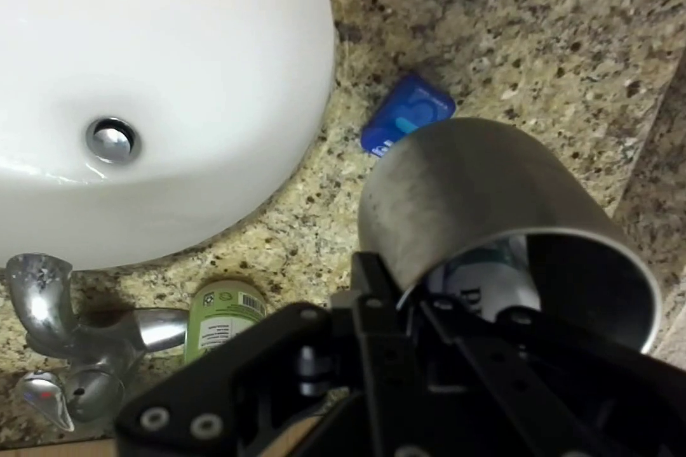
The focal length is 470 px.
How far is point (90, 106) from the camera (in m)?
0.305
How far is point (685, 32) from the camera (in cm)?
29.9
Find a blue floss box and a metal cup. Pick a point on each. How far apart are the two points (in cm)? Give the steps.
Blue floss box: pixel (416, 105), depth ~ 29.9 cm
Metal cup: pixel (470, 186), depth ~ 14.3 cm
Difference across the image ~ 7.0 cm
Depth difference = 29.9 - 14.3 = 15.6 cm
Straight-line distance = sqrt(difference across the image**2 + depth difference**2) = sqrt(7.0**2 + 15.6**2) = 17.1 cm
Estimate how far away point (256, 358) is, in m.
0.101
